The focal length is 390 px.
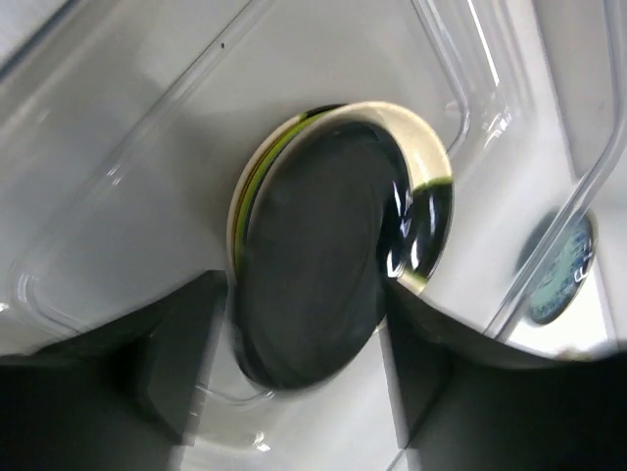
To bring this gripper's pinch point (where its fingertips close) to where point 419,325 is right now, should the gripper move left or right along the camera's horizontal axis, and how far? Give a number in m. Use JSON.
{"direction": "right", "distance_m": 0.032}

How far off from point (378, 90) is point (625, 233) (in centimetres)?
42.7

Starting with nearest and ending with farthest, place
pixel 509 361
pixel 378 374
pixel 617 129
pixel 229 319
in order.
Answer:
pixel 509 361, pixel 229 319, pixel 617 129, pixel 378 374

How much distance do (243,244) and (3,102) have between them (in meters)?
0.12

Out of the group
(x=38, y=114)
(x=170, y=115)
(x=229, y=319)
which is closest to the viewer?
(x=38, y=114)

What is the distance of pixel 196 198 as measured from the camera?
0.22 metres

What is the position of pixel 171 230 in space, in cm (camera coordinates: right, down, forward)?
(-8.0, -0.5, 21.6)

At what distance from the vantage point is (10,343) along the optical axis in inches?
7.46

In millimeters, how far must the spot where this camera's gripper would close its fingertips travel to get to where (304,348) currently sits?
77

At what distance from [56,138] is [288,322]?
0.465ft

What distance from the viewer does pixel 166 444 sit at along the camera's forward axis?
0.315 feet

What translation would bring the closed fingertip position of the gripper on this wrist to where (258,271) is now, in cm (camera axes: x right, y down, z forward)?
(-2.1, -0.1, 4.0)

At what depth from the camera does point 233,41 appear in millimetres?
205

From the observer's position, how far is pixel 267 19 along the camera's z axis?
211 mm

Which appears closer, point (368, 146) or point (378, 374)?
point (368, 146)

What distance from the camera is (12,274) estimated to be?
182 millimetres

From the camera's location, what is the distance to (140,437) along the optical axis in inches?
3.23

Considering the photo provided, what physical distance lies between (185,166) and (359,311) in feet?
0.43

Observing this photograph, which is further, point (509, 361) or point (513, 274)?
point (513, 274)

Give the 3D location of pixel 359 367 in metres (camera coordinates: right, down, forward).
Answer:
(0.040, 0.113, 0.340)

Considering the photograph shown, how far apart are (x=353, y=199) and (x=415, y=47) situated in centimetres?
14.0

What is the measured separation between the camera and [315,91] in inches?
9.42

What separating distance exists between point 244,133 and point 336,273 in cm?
9.6

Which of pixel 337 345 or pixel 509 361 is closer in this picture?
pixel 509 361

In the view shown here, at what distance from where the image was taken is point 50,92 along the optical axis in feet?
0.55

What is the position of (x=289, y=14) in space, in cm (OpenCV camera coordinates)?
(-1.4, -12.7, 21.6)

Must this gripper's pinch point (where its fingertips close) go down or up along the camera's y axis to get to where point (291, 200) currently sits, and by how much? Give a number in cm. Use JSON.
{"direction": "up", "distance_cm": 3.5}
